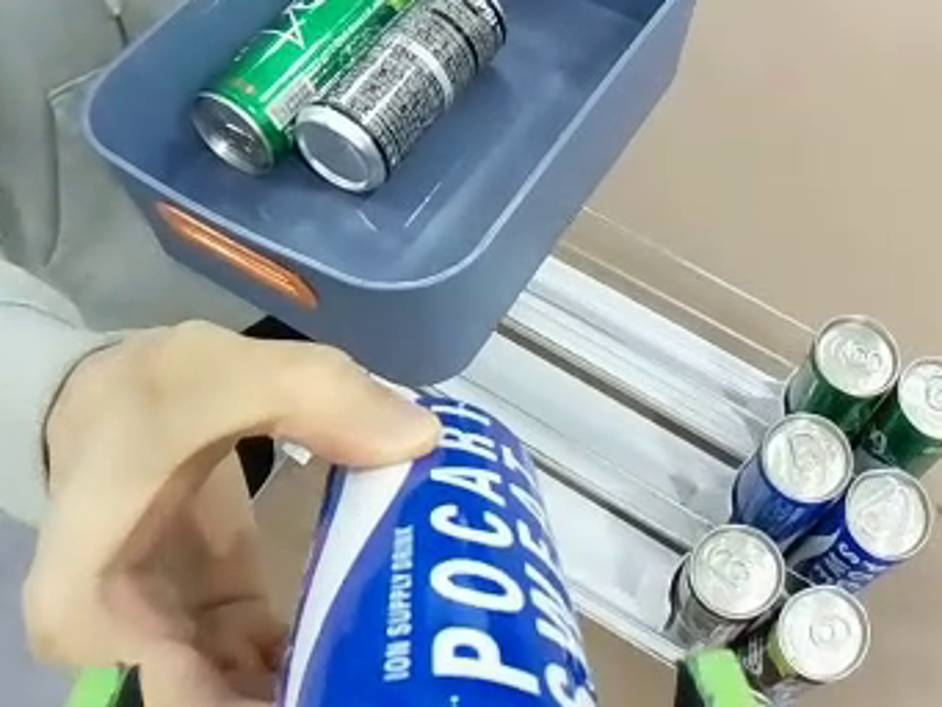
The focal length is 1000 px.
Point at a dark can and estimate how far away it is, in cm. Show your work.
Location: (363, 125)
Endpoints: (367, 47), (437, 114)
Size in the image = √((437 - 367)² + (114 - 47)²) = 97 px
True size ≈ 4.6 cm
Distance = focal length · true size / size in the image = 1000 · 4.6 / 97 = 47.4 cm
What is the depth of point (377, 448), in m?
0.212
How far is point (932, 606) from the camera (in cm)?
60.0
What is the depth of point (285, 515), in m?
0.667
